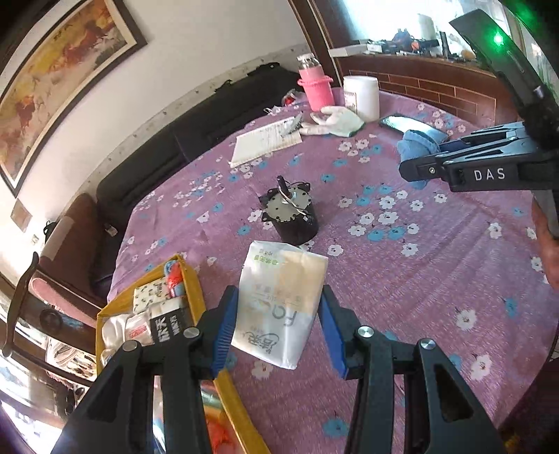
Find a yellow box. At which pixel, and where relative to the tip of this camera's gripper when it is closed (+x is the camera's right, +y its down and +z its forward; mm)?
(196,290), offset (-108, 38, 131)

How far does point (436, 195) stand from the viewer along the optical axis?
23.9 cm

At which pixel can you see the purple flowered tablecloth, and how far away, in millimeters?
(402, 279), 196 millimeters

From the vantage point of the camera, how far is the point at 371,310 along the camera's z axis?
0.625ft

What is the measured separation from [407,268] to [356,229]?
8.4 cm

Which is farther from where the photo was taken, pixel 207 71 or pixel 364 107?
pixel 207 71

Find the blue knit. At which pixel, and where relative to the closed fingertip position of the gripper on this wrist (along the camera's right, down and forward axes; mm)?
(419,140), offset (124, -118, 15)

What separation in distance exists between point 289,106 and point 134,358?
755mm

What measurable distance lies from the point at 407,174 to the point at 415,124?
1.073 ft

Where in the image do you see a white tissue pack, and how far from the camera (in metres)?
(285, 269), 0.116 metres

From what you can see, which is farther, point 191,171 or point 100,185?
point 100,185

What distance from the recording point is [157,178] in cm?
130.4

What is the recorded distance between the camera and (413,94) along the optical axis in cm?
73.5

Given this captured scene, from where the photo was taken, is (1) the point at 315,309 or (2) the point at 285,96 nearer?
(1) the point at 315,309

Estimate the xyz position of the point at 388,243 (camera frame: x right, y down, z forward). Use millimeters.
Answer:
(129, 10, 229)

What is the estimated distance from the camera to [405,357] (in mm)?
61

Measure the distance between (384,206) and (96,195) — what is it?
1.841m

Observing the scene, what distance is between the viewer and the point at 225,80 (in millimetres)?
1302

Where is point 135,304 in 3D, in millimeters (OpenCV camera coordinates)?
(-216, 106, 261)

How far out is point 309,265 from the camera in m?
0.113

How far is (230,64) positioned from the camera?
1.234 metres
